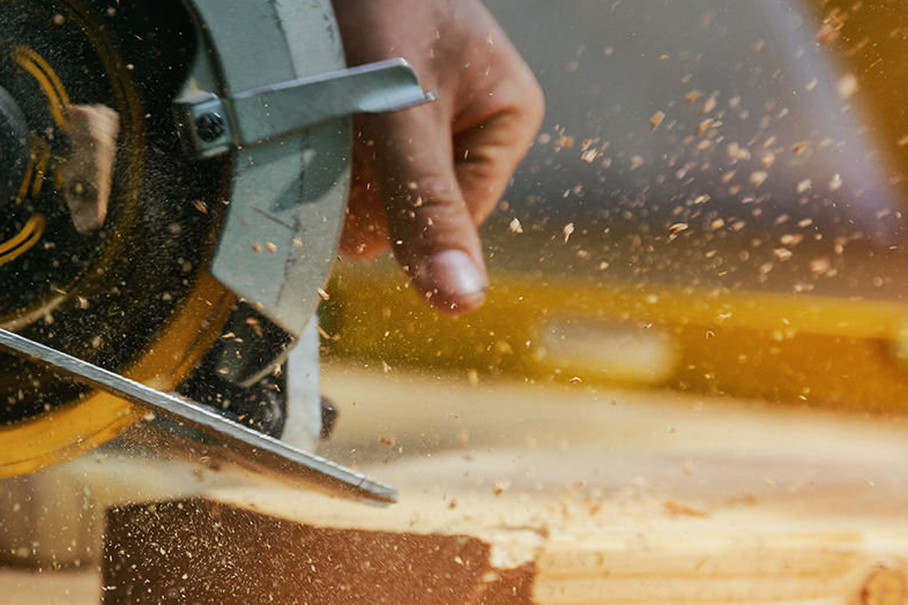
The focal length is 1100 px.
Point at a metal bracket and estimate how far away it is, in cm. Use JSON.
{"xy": [296, 106], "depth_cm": 31.6}
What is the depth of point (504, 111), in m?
0.390
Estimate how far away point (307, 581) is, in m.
0.351
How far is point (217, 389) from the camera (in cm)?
33.4
